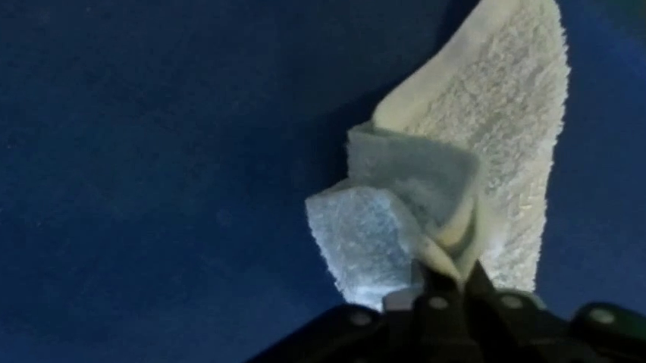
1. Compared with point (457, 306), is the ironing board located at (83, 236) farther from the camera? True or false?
True.
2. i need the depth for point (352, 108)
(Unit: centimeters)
Roughly 22.4 cm from the viewpoint.
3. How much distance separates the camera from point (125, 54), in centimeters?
20.7 cm.
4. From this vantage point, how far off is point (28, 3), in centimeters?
Maybe 20.0 cm.
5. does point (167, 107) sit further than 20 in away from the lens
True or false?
False.
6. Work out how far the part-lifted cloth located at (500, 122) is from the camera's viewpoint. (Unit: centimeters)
Looks like 22.2 cm.
